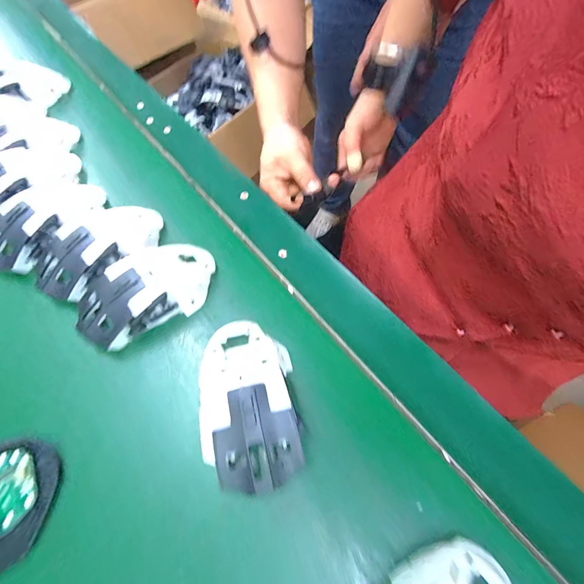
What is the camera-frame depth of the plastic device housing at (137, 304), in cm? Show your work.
Edge pixels: (76, 327), (213, 258)
Real span across the line of sight: about 12.8 cm
Span in the image = sqrt((213 - 76)^2 + (327 - 258)^2) = 153 px
Focal length: about 300 px
Distance from the camera = focal length * real span / span in the image = 300 * 12.8 / 153 = 25.1 cm
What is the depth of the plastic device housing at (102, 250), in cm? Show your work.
Edge pixels: (42, 292), (154, 210)
Real span across the line of sight: about 12.6 cm
Span in the image = sqrt((154 - 42)^2 + (292 - 210)^2) = 139 px
Distance from the camera = focal length * real span / span in the image = 300 * 12.6 / 139 = 27.2 cm
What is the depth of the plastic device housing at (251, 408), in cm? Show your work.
Edge pixels: (235, 321), (258, 495)
Real span across the line of sight: about 12.0 cm
Span in the image = sqrt((258 - 235)^2 + (495 - 321)^2) = 176 px
Distance from the camera = focal length * real span / span in the image = 300 * 12.0 / 176 = 20.5 cm
